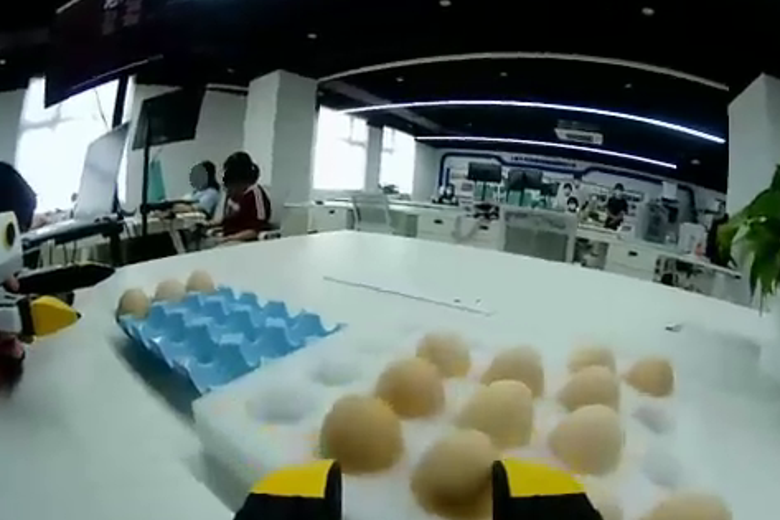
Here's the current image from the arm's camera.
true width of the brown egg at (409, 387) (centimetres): 4
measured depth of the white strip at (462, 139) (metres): 5.97
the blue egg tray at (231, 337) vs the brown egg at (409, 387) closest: brown egg
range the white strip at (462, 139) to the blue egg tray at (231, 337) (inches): 259
